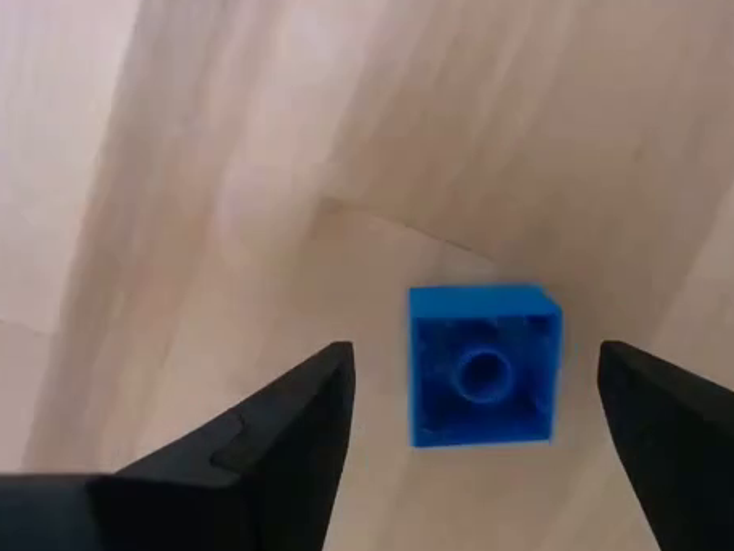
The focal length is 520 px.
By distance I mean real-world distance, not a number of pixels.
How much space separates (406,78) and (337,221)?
0.04 meters

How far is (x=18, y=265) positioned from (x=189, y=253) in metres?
0.04

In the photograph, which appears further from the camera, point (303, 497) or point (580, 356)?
point (580, 356)

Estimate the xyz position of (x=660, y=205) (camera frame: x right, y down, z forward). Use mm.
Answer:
(74, -18, 124)

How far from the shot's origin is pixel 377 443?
146 mm

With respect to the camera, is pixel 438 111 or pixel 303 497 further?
pixel 438 111

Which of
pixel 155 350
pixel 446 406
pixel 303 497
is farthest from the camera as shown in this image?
pixel 155 350

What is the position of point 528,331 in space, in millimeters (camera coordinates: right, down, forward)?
(36, 12, 113)

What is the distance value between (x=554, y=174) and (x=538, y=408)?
5.6 centimetres

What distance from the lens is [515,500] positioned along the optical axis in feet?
0.50

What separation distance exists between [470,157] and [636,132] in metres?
0.04

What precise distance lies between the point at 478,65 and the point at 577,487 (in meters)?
0.12

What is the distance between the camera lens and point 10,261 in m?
0.13

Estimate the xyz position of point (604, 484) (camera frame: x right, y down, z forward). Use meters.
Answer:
(0.072, 0.063, 0.150)

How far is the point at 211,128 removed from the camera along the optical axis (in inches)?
4.80

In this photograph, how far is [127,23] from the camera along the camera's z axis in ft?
0.38

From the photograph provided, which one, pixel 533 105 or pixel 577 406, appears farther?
pixel 577 406

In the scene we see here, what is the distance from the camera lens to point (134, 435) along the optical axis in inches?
5.77

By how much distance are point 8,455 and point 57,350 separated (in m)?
0.04

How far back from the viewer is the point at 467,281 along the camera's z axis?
13.1 cm

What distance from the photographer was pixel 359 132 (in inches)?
4.78

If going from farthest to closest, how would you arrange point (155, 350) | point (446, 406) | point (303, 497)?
1. point (155, 350)
2. point (446, 406)
3. point (303, 497)

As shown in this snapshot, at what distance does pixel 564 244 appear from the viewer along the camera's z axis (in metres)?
0.13
